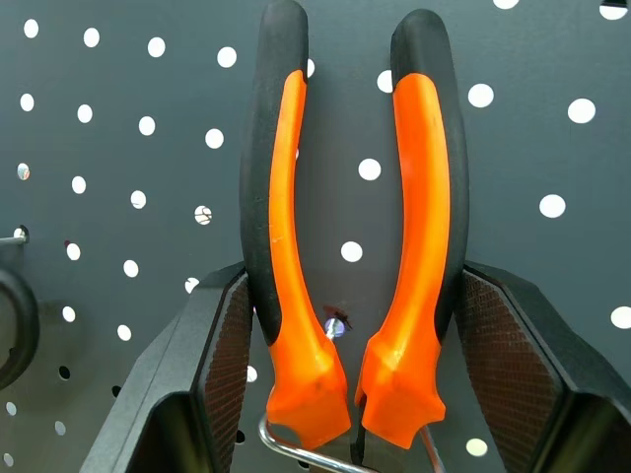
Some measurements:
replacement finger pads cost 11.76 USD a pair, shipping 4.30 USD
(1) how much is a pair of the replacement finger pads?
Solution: 11.76 USD
(2) What's the spatial distance between the orange-and-black pliers near column 286, row 247 and point column 521, row 349?
Solution: 50 millimeters
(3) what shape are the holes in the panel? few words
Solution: Small and round
(4) Estimate the distance between the camera and point column 521, row 349.
Solution: 68 millimeters
(5) Say which is nearer to the lens: point column 377, row 113 or the orange-and-black pliers near column 286, row 247.
Solution: the orange-and-black pliers near column 286, row 247
(6) Do you think point column 63, row 135 or point column 339, row 187 is closer to the camera?
Solution: point column 339, row 187
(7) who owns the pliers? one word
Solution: Unknown
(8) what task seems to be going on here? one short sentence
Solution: The gripper seems to be picking a hand tool off a pegboard or hanging it there.
